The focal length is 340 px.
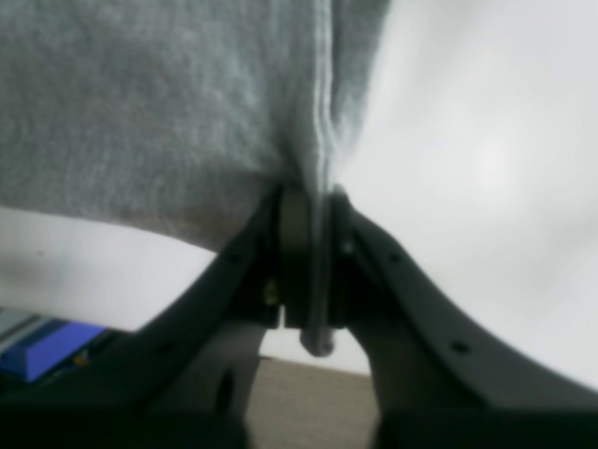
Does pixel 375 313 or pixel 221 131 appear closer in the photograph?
pixel 375 313

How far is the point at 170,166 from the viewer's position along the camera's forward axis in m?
0.130

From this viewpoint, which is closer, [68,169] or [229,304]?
[229,304]

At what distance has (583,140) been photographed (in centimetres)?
12.6

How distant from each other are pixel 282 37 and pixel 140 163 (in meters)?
0.069

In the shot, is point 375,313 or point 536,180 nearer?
point 375,313

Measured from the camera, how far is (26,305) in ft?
0.561

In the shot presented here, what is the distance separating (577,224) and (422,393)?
12.3 centimetres

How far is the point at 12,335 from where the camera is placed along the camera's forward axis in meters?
0.295

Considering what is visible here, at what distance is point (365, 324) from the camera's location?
8.4cm

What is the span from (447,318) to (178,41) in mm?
119

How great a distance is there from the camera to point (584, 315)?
14.3 centimetres

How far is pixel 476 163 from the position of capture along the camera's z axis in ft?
0.435

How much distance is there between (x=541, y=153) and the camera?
12.9 cm

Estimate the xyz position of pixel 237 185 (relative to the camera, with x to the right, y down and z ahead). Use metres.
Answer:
(-0.022, -0.014, 0.127)

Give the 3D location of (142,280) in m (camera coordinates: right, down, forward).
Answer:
(-0.072, 0.026, 0.162)

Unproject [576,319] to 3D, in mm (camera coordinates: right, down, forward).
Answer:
(123, 42, 144)

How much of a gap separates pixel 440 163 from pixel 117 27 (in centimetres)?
12.8

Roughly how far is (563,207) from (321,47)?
0.115 meters

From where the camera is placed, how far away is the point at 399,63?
0.417 feet

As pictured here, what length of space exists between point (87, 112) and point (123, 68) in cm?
2.2
